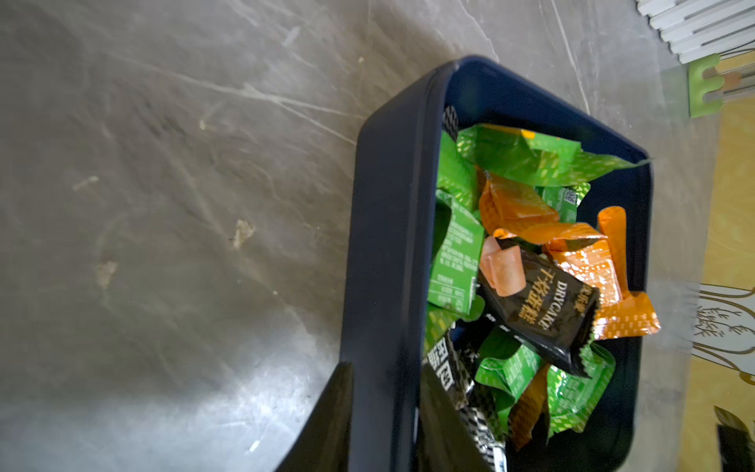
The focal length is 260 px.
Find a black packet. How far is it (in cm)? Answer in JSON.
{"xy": [549, 313], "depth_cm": 13.2}
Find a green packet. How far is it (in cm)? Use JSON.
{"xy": [533, 158], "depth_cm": 12.9}
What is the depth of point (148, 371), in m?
0.097
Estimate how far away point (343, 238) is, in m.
0.132
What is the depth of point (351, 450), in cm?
10.6
